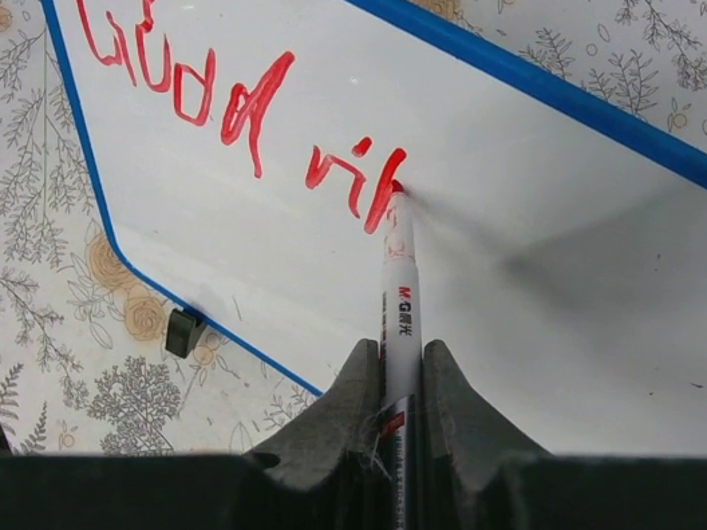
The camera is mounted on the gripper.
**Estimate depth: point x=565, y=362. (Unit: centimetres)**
18 cm.

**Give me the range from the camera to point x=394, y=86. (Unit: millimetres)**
158 mm.

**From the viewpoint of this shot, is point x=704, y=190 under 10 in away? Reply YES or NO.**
YES.

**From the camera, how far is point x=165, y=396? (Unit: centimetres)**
35 cm.

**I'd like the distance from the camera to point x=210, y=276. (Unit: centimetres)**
29 cm.

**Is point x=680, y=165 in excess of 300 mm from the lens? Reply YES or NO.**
NO.

